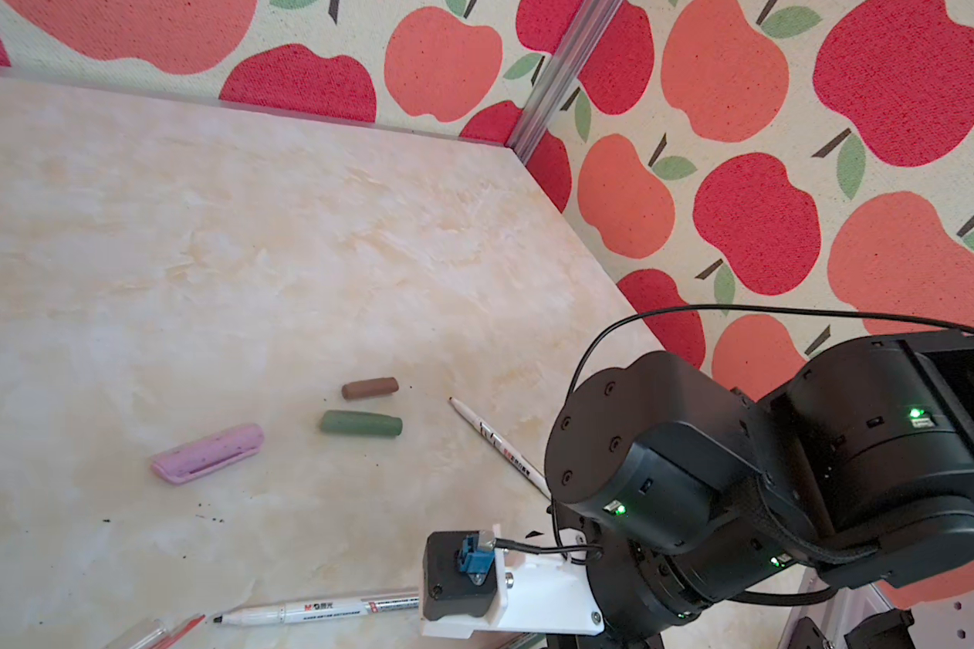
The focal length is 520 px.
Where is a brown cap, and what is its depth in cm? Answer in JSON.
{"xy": [370, 387], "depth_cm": 40.3}
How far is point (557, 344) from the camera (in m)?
0.600
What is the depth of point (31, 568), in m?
0.244
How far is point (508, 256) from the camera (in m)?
0.641
